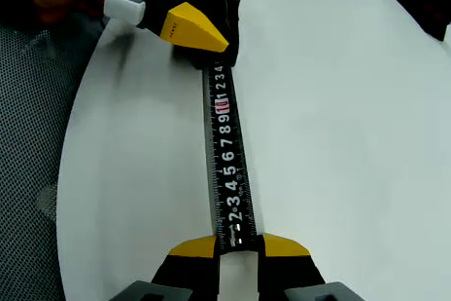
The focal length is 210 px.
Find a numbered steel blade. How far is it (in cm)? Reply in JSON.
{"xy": [229, 186], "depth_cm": 11.8}
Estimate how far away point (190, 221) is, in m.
0.130
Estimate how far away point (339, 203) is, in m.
0.134
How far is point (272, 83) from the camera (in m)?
0.176
